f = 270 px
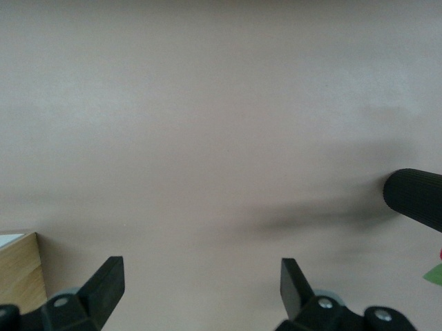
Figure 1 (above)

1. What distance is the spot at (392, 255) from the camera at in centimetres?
58.8 cm
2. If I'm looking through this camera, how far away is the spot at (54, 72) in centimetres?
52.2 cm
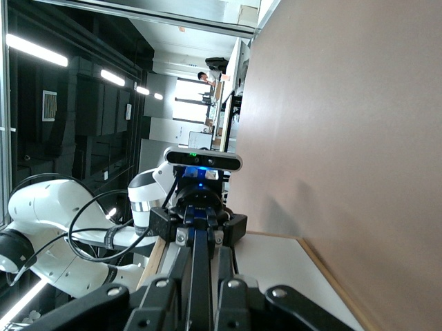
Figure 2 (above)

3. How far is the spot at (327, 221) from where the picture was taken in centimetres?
33.4 cm
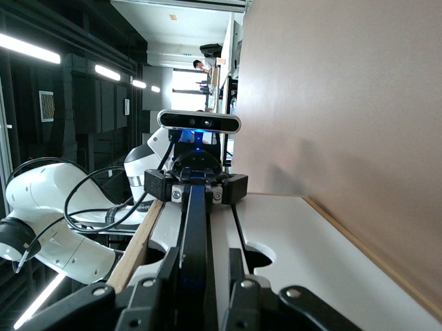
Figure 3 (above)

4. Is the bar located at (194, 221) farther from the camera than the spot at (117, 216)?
no
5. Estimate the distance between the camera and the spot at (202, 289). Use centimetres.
13.1 cm
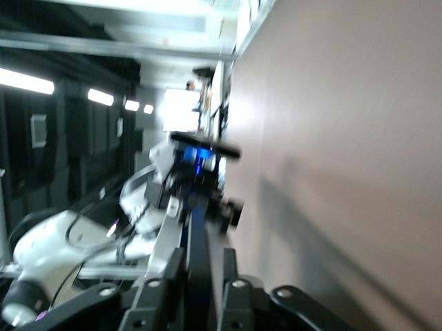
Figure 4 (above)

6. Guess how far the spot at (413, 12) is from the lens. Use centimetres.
18.4 cm
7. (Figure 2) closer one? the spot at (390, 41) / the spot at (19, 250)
the spot at (390, 41)
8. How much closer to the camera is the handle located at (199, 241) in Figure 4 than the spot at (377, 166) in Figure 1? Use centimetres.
38.7 cm
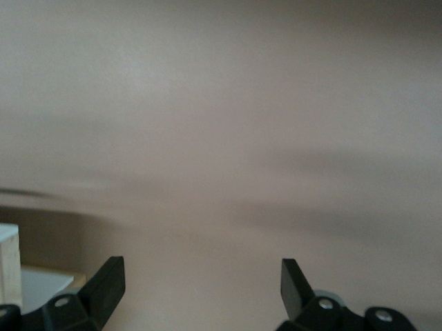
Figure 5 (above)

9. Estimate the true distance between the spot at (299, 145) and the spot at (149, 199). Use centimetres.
24.1 cm
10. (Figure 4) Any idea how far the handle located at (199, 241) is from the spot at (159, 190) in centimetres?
19.7 cm
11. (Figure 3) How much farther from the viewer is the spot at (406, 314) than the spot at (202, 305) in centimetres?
2.1 cm
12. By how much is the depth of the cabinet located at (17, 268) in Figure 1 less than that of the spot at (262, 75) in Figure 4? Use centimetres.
13.4 cm
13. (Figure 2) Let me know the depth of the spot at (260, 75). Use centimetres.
95.1 cm
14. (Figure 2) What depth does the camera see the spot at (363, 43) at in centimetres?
30.4 cm
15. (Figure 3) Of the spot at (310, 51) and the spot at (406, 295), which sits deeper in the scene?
the spot at (310, 51)
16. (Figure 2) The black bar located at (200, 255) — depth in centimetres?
22.0 cm
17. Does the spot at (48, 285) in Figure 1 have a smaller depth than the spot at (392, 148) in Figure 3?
no
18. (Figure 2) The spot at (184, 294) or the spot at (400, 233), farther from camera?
the spot at (400, 233)
